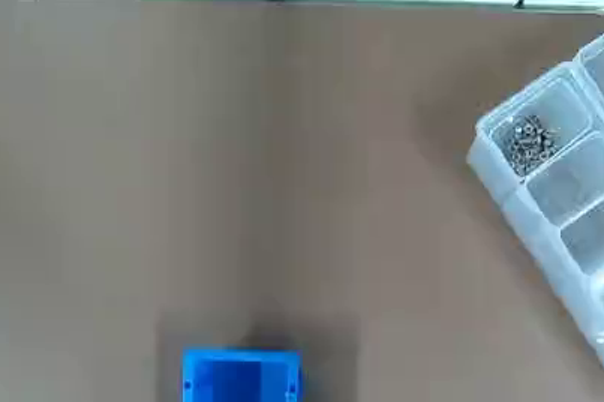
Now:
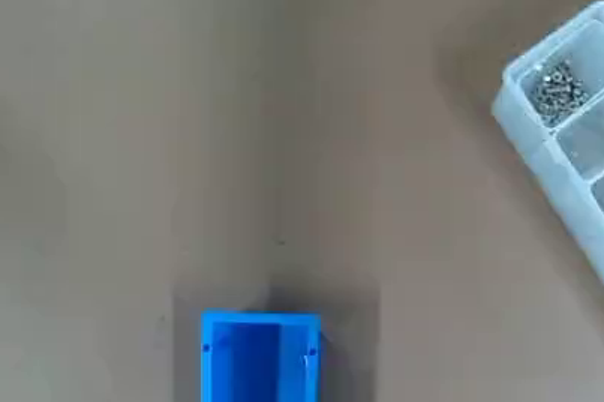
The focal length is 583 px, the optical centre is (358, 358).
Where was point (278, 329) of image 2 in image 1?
[258, 366]
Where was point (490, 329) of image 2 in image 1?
[467, 368]
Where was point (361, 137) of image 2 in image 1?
[342, 182]
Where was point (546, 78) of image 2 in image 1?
[517, 130]
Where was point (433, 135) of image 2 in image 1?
[411, 182]
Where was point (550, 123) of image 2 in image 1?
[522, 172]
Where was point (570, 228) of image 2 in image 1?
[542, 271]
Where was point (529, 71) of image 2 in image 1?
[501, 123]
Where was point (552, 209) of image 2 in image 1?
[525, 252]
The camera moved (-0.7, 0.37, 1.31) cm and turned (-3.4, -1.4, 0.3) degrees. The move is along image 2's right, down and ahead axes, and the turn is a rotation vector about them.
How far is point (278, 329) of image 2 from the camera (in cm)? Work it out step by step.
In image 1: (258, 366)
Lens distortion: small
With the camera's turn undone = (258, 366) rotated by (3.4, 1.4, -0.3) degrees = (272, 332)
Disparity in x = 272 − 278 = -6 px, too small to triangulate
Depth ≈ 63.0 cm
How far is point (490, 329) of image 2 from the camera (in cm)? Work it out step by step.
In image 1: (467, 368)
Lens distortion: small
With the camera's turn undone = (467, 368) rotated by (3.4, 1.4, -0.3) degrees = (482, 333)
Disparity in x = 482 − 490 = -8 px, too small to triangulate
Depth ≈ 62.7 cm
